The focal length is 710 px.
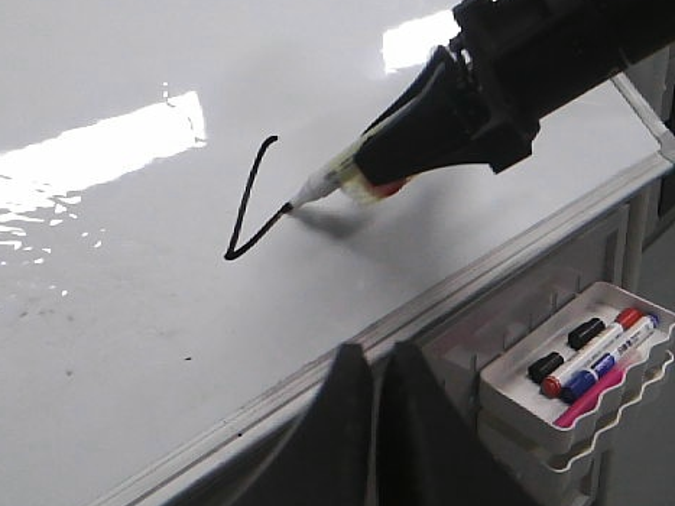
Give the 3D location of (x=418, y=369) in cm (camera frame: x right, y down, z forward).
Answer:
(1.1, 1.6, 10.2)

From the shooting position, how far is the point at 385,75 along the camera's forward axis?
485 mm

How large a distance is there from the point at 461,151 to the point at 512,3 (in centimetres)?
7.5

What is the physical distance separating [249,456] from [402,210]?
176mm

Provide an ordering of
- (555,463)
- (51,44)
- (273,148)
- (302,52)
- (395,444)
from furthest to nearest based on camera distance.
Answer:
(555,463) → (302,52) → (273,148) → (51,44) → (395,444)

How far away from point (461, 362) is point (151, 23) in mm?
333

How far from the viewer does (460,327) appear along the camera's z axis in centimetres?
54.0

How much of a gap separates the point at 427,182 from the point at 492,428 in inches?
9.20

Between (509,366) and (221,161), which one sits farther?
(509,366)

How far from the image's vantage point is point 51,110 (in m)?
0.37

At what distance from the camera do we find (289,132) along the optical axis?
430 millimetres

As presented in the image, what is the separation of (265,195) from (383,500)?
0.32m

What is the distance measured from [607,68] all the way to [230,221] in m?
0.21

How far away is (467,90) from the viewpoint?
33.5 cm

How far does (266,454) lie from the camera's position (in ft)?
1.19

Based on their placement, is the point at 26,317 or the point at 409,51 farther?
the point at 409,51

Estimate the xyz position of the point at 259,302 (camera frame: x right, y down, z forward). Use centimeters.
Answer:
(-4.1, 2.6, 37.9)

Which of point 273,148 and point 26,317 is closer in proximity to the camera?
point 26,317

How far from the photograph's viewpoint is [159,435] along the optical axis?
1.094 ft

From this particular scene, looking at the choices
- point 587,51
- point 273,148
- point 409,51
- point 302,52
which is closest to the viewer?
point 587,51

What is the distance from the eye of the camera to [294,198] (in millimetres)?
414

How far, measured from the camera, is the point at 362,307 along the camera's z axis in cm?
40.5

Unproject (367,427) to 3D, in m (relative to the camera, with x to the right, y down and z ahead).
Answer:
(0.004, 0.021, 0.088)
